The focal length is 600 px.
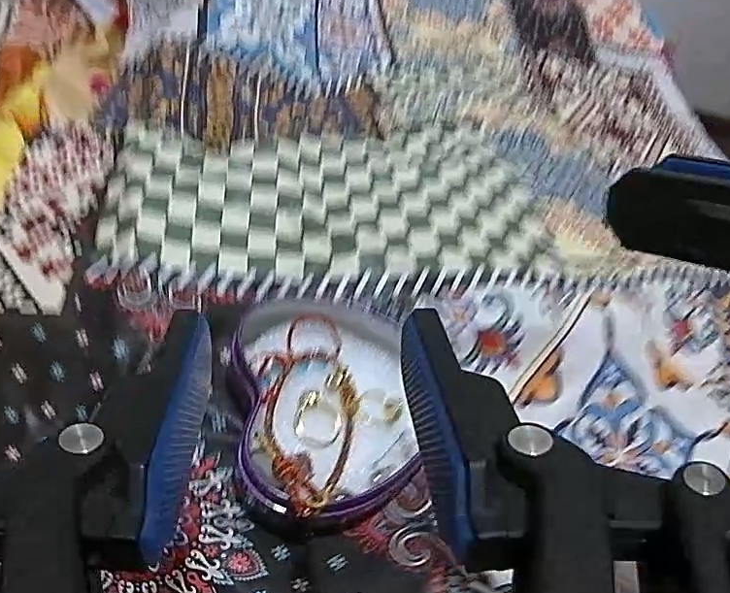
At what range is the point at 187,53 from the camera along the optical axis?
18.43 inches

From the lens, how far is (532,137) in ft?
1.543

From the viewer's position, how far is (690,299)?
348 millimetres

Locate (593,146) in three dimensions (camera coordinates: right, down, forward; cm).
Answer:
(25.4, -15.5, 60.7)

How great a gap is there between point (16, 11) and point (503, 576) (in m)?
0.945

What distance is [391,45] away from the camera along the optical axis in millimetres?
604

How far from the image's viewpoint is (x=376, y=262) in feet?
1.032

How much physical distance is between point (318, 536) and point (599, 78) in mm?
681

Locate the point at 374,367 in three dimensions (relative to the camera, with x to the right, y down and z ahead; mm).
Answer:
(4, 32, 268)

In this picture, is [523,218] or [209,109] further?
[209,109]

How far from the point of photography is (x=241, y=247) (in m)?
0.307

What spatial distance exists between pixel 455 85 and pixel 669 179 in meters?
0.472

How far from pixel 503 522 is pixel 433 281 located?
23.7cm

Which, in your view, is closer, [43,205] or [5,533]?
[5,533]

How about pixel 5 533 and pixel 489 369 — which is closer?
pixel 5 533

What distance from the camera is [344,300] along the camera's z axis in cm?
30.5

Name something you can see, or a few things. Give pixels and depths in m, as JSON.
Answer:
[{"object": "patchwork bedspread", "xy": [325, 213], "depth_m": 0.333}, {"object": "purple-rimmed white dish", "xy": [255, 479], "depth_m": 0.211}]

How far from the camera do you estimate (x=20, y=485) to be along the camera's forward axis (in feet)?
0.229
